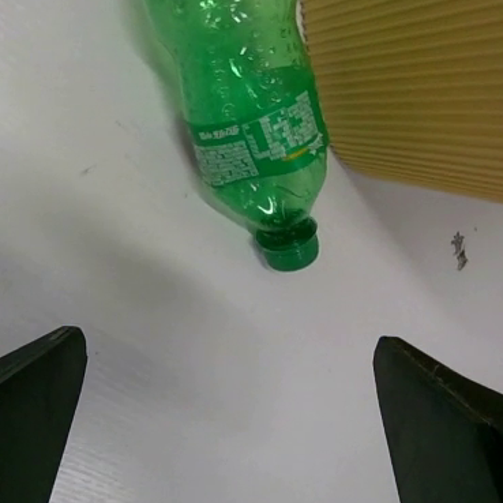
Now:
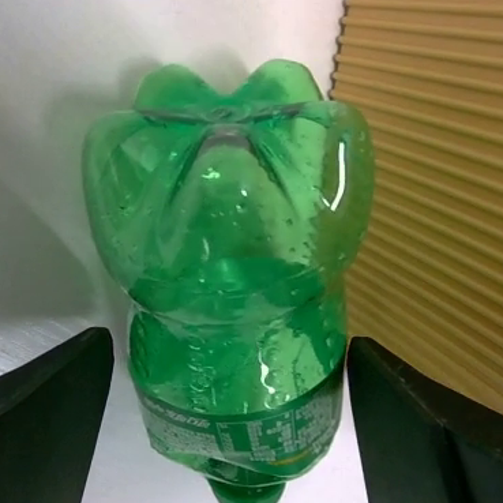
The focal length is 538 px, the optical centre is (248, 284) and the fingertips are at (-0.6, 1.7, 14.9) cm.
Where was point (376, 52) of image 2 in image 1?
out of view
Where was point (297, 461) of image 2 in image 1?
[301, 157]
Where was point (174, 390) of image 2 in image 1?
[210, 106]
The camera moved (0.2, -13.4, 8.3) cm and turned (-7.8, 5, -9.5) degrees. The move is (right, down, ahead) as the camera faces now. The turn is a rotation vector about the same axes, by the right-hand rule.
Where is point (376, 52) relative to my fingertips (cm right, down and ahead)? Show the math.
In image 1: out of view, so can't triangulate
Depth by eye ≈ 14.6 cm
Right of the camera = (x − centre x) × depth ÷ focal length = (376 − 248) × 14.6 ÷ 538 = 3.5 cm
Down from the camera = (y − centre y) × depth ÷ focal length = (52 − 284) × 14.6 ÷ 538 = -6.3 cm
Offset = (right, down, depth) − fingertips = (3.5, -6.3, 14.6) − (-0.6, 1.7, 14.9) = (4.1, -8.0, -0.3) cm
Would the fingertips close on that exact spot? no
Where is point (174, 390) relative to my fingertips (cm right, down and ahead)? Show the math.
In image 1: (210, 106)
Lens distortion: small
With the camera's turn undone = (210, 106) rotated by (7.8, -5, 9.5) degrees = (197, 11)
Parallax in y = 11 − 390 = -379 px
Pixels from centre = 11 − 284 = -273 px
Depth = (focal length × move down − pixels from centre × move ahead) ÷ parallax = (538 × (-13.4) − (-273) × 8.3) ÷ (-379) = (-7209.2 − (-2265.9)) ÷ (-379) = -4943.3 ÷ (-379) = 13.0 cm
Right of the camera = (x − centre x) × depth ÷ focal length = (174 − 248) × 13.0 ÷ 538 = -1.8 cm
Down from the camera = (y − centre y) × depth ÷ focal length = (390 − 284) × 13.0 ÷ 538 = 2.6 cm
Offset = (right, down, depth) − fingertips = (-1.8, 2.6, 13.0) − (-0.6, 1.7, 14.9) = (-1.2, 0.9, -1.9) cm
Would the fingertips close on that exact spot? yes
